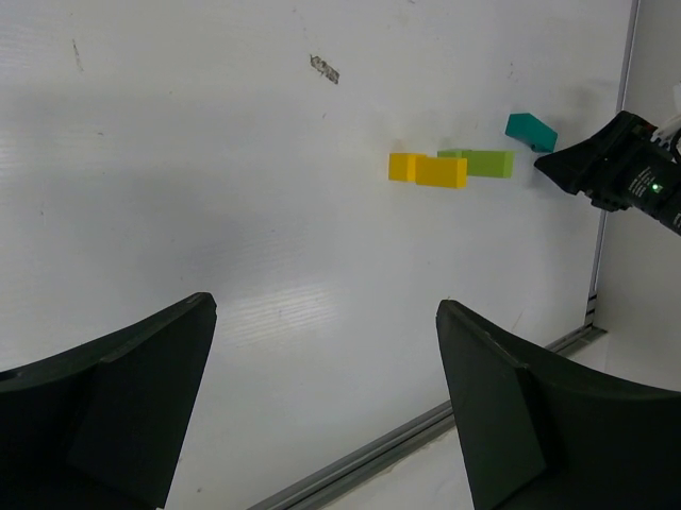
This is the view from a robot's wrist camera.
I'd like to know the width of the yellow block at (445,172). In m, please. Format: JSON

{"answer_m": 0.025}

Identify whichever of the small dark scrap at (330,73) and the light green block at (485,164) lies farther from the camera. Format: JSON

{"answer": "light green block"}

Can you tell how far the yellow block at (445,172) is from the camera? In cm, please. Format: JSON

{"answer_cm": 36.0}

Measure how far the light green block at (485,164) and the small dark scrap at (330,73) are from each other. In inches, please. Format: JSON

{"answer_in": 6.7}

